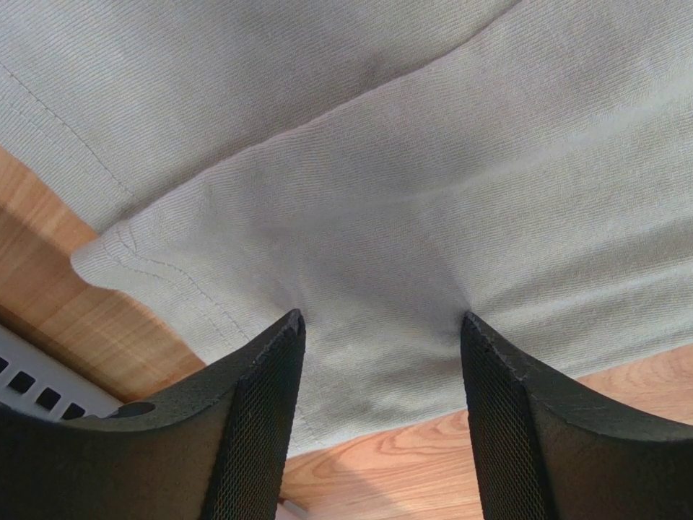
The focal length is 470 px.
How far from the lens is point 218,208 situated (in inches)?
5.39

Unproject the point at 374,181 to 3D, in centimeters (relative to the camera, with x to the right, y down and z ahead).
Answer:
(0.8, -2.1, 12.3)

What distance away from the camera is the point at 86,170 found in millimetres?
140

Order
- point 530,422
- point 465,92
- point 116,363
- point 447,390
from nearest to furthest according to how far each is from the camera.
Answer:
point 530,422
point 465,92
point 447,390
point 116,363

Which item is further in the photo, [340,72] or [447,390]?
[447,390]

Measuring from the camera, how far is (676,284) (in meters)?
0.12

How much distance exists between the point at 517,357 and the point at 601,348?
6.2cm

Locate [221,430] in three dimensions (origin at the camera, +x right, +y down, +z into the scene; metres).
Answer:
(-0.020, 0.027, 0.075)

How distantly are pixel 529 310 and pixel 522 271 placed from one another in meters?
0.02

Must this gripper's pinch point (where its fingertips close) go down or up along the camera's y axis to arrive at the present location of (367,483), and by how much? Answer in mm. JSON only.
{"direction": "down", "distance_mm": 88}

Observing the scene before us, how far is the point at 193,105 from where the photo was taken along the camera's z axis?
0.12 metres

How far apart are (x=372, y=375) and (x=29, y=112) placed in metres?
0.13

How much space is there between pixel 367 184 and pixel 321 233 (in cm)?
2.2

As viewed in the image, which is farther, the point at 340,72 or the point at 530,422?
the point at 340,72

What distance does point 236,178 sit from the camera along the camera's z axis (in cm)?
13.0

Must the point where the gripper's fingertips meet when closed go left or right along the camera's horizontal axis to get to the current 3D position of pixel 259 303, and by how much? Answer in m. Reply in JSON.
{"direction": "left", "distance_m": 0.040}

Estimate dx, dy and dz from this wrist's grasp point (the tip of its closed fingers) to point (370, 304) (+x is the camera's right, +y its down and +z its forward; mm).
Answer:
(-4, -6, 1)

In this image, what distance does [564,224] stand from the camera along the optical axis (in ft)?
0.40

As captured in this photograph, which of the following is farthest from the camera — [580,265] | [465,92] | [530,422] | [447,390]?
[447,390]

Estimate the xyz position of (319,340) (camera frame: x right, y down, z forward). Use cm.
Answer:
(-0.9, 2.8, 16.5)

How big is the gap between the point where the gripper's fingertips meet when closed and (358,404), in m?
0.05

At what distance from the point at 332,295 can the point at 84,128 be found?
8.3cm

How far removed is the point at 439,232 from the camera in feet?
0.43

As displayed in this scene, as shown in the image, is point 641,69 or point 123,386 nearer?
point 641,69

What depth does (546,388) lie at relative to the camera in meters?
0.08

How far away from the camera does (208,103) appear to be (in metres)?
0.12

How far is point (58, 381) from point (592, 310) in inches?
7.62
